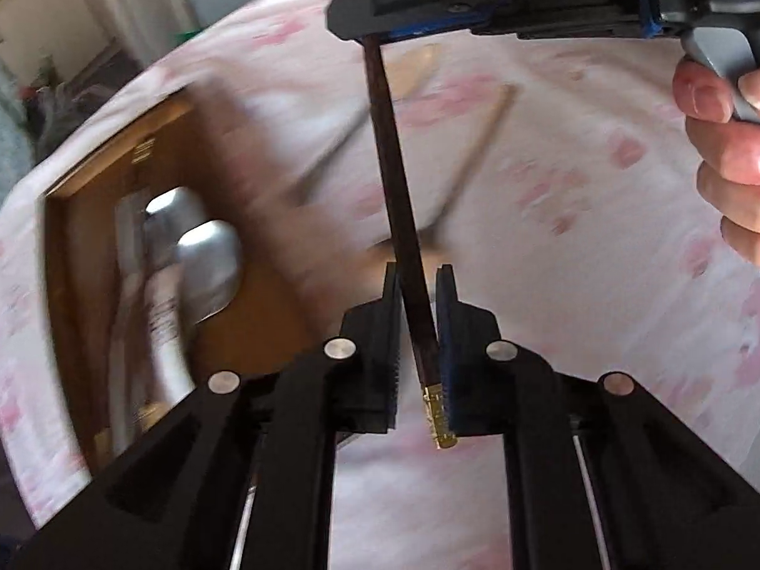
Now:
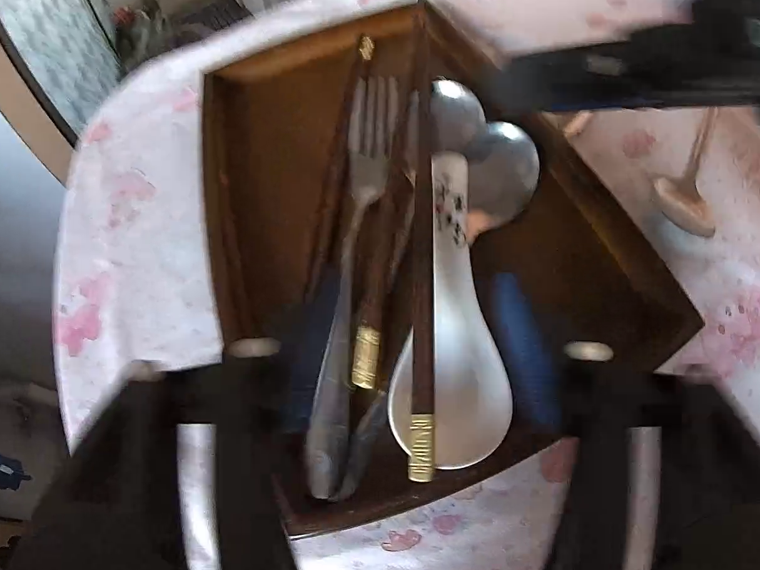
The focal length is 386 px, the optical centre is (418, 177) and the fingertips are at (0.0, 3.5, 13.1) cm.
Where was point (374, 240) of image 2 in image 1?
[134, 335]
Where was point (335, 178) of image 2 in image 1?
[113, 289]
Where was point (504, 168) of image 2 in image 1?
[207, 267]
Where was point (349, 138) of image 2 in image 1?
[119, 253]
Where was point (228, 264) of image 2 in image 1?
[65, 361]
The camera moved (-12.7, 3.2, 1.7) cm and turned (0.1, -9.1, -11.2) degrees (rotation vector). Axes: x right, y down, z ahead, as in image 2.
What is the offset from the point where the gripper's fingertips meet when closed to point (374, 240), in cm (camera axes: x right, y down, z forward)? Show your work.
In image 1: (134, 335)
Lens distortion: too large to triangulate
Depth ≈ 16.3 cm
Right of the camera = (x - centre x) * depth / focal length = (374 - 418) * 16.3 / 386 = -1.9 cm
Down from the camera = (y - centre y) * depth / focal length = (240 - 177) * 16.3 / 386 = 2.7 cm
From the fingertips = (right, down, depth) - fingertips = (-1.9, 2.7, 16.3) - (0.0, 3.5, 13.1) = (-1.9, -0.8, 3.2) cm
Would closing now pinch that exact spot? no
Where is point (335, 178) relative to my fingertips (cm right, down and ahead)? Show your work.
In image 1: (113, 289)
Lens distortion: too large to triangulate
Depth ≈ 18.8 cm
Right of the camera = (x - centre x) * depth / focal length = (335 - 418) * 18.8 / 386 = -4.0 cm
Down from the camera = (y - centre y) * depth / focal length = (178 - 177) * 18.8 / 386 = 0.0 cm
From the fingertips = (right, down, depth) - fingertips = (-4.0, 0.0, 18.8) - (0.0, 3.5, 13.1) = (-4.0, -3.5, 5.7) cm
Would closing now pinch that exact spot? no
